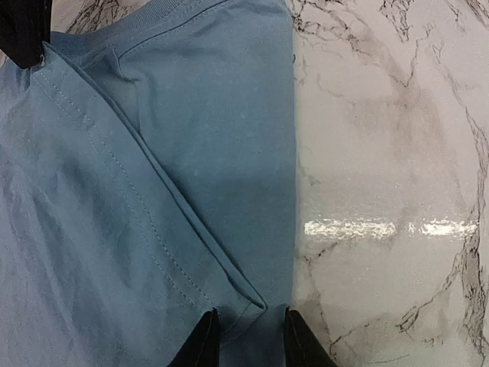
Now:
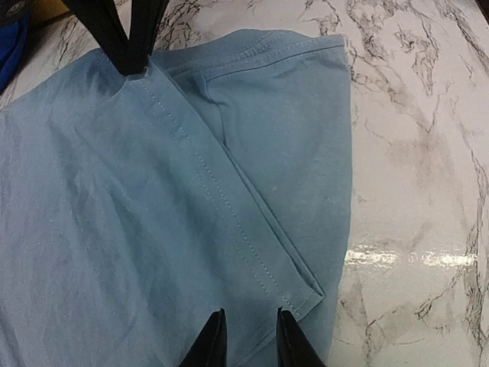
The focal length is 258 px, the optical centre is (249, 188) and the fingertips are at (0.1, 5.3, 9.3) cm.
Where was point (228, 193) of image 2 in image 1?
[139, 186]
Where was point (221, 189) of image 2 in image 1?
[131, 181]
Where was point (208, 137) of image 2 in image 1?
[113, 121]
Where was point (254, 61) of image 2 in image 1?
[169, 22]
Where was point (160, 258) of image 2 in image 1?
[80, 266]
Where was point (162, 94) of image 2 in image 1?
[62, 81]
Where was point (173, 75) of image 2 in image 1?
[92, 58]
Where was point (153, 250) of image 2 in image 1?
[73, 257]
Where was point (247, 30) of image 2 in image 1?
out of view
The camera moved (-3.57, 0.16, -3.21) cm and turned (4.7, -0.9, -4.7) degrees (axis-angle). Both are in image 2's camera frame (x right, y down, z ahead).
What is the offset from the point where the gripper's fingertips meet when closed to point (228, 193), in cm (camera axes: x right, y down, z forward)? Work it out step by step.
In image 1: (139, 186)
Lens distortion: small
Corrected for the turn = (139, 186) rotated by (-4.7, 0.9, 4.7) degrees = (143, 198)
Disparity in x = 143 - 228 = -85 px
Pixels from centre = 143 - 249 = -106 px
Depth = (focal length * move right - pixels from centre * move ahead) / disparity = (258 * (-3.57) - (-106) * (-3.21)) / (-85) = (-921.06 - 340.26) / (-85) = -1261.32 / (-85) = 14.8 cm
Right of the camera = (x - centre x) * depth / focal length = (228 - 249) * 14.8 / 258 = -1.2 cm
Down from the camera = (y - centre y) * depth / focal length = (193 - 188) * 14.8 / 258 = 0.3 cm
Offset = (right, down, depth) - fingertips = (-1.2, 0.3, 14.8) - (0.1, 5.3, 9.3) = (-1.3, -5.0, 5.5) cm
Between the fingers? no
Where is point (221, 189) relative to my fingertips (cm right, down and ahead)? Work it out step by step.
In image 1: (131, 181)
Lens distortion: small
Corrected for the turn = (131, 181) rotated by (-4.7, 0.9, 4.7) degrees = (136, 193)
Disparity in x = 136 - 221 = -85 px
Pixels from centre = 136 - 249 = -113 px
Depth = (focal length * move right - pixels from centre * move ahead) / disparity = (258 * (-3.57) - (-113) * (-3.21)) / (-85) = (-921.06 - 362.73) / (-85) = -1283.79 / (-85) = 15.1 cm
Right of the camera = (x - centre x) * depth / focal length = (221 - 249) * 15.1 / 258 = -1.6 cm
Down from the camera = (y - centre y) * depth / focal length = (189 - 188) * 15.1 / 258 = 0.1 cm
Offset = (right, down, depth) - fingertips = (-1.6, 0.1, 15.1) - (0.1, 5.3, 9.3) = (-1.7, -5.2, 5.8) cm
Between the fingers? no
